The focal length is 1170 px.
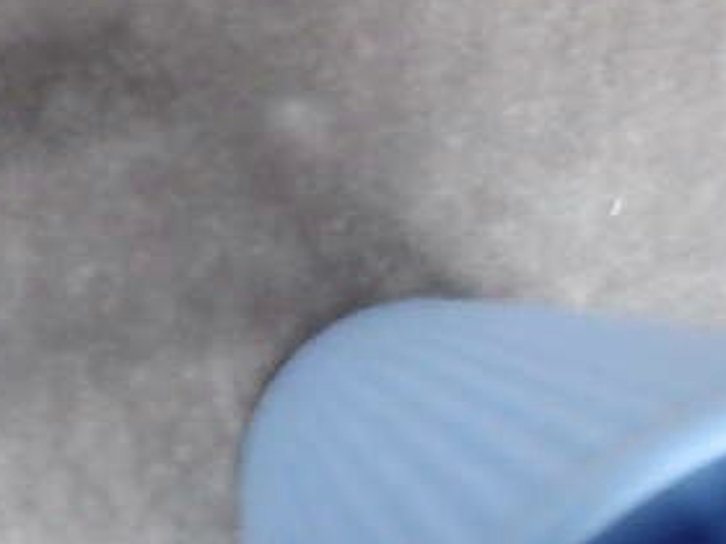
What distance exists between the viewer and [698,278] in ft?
0.67

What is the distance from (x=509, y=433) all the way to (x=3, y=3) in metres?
0.10

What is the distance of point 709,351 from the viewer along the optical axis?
9.7 cm

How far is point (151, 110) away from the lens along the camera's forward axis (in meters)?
0.17

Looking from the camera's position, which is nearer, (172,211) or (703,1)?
(172,211)

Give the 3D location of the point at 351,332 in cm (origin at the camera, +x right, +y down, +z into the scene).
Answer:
(-0.2, 0.9, 16.5)

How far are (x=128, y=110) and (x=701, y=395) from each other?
0.358 ft

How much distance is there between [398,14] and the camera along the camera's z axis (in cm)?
18.1

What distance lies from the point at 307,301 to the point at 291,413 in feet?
0.10

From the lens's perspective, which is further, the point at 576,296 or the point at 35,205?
the point at 576,296

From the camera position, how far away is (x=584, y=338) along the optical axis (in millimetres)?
111

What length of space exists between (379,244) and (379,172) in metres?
0.01

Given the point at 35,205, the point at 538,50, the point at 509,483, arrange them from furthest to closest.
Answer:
the point at 538,50 > the point at 35,205 > the point at 509,483

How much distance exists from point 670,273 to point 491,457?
0.12m

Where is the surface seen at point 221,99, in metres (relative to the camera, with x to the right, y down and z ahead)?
(-0.021, -0.025, 0.173)

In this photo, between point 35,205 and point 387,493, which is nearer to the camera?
point 387,493

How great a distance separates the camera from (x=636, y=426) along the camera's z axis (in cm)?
8.0

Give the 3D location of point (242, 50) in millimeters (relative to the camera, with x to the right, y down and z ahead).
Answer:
(-18, -32, 173)

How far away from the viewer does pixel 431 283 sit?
0.611 ft

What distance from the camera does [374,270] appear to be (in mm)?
183

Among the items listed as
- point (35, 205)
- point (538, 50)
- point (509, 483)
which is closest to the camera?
point (509, 483)

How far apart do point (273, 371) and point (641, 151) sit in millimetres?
72

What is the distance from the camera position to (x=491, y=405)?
0.10 m
